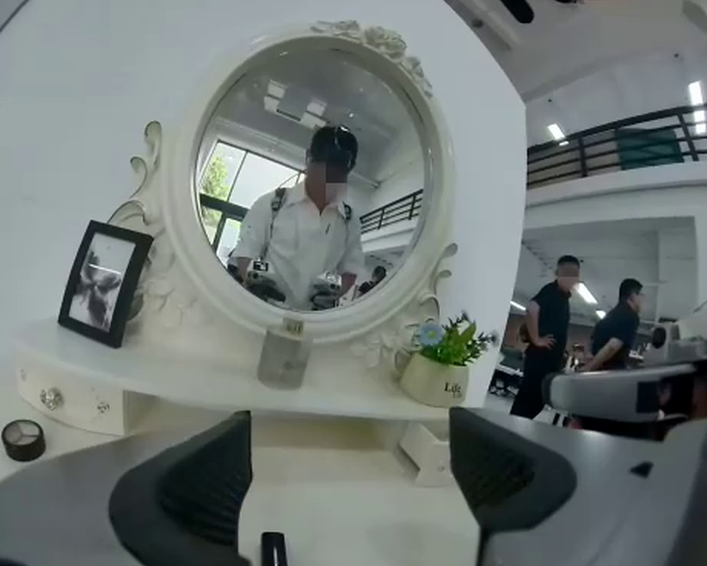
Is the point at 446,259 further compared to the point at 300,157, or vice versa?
the point at 446,259

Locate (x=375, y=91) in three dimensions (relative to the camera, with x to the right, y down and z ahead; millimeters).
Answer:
(52, -451, 459)

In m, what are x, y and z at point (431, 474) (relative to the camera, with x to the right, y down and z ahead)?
(0.110, 0.269, 0.257)

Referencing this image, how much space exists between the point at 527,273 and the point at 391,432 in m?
4.804

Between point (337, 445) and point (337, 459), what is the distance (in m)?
0.036

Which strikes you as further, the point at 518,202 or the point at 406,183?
the point at 518,202

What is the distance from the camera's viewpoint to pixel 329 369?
39.3cm

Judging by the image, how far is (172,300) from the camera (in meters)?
0.292

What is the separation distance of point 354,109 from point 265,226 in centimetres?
32.9

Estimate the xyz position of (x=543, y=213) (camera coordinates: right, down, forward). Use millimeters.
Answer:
(2244, -856, 2248)

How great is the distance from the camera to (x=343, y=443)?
0.331 metres

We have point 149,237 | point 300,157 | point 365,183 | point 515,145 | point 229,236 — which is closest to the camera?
point 149,237

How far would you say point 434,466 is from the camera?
258 mm

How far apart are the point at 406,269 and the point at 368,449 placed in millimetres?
334

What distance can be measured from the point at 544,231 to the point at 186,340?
3.378 meters

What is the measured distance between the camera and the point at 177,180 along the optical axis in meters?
0.275

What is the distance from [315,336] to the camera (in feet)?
1.213

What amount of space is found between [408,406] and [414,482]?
0.383 feet

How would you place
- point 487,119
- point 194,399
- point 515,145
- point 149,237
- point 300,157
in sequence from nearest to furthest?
point 194,399 < point 149,237 < point 300,157 < point 487,119 < point 515,145

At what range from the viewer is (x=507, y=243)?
0.664 meters

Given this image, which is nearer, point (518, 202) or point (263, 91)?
point (263, 91)

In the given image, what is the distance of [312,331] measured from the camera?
1.201 feet

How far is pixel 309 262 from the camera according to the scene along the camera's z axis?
417mm
